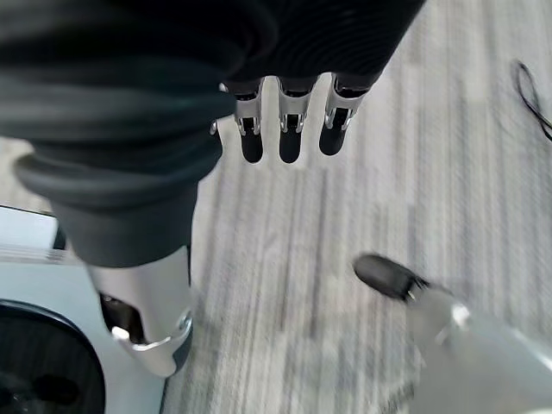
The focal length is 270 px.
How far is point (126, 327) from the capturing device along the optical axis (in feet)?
0.205

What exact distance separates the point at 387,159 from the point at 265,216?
307 mm

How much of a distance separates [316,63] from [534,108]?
2.406 feet

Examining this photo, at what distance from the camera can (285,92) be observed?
130 millimetres

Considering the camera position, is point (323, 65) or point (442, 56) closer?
point (323, 65)

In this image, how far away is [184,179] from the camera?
0.055m

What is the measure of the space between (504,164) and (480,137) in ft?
0.234

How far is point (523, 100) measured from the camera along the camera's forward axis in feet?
1.801

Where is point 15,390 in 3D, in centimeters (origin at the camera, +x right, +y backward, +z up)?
(-34.2, -37.2, -23.9)

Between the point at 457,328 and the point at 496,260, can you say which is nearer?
the point at 457,328

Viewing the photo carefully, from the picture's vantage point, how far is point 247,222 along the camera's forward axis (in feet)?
2.229

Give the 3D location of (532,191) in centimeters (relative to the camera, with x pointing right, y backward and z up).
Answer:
(52.3, -51.6, 5.4)

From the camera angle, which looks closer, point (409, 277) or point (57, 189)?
point (57, 189)

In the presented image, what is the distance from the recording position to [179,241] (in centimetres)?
6.2

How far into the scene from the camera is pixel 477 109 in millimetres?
573

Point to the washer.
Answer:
(90, 312)

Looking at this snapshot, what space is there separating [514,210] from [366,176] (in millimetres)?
280

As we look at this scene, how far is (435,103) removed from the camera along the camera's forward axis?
60.1cm
